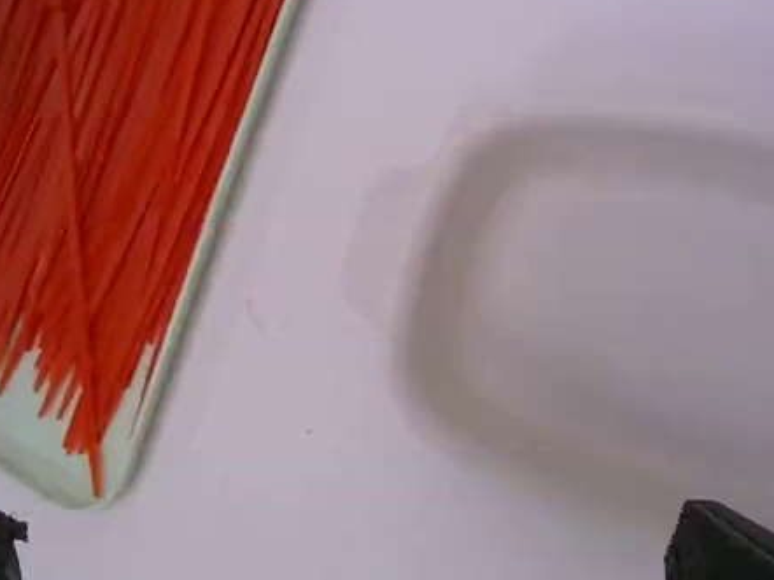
> At which pixel can you see a white dish, and how far away, in inches?
(640,304), 10.6 inches
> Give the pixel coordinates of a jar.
can't see any jar
> Locate a pale green tray and estimate the distance from the camera (inches).
(9,435), 14.8 inches
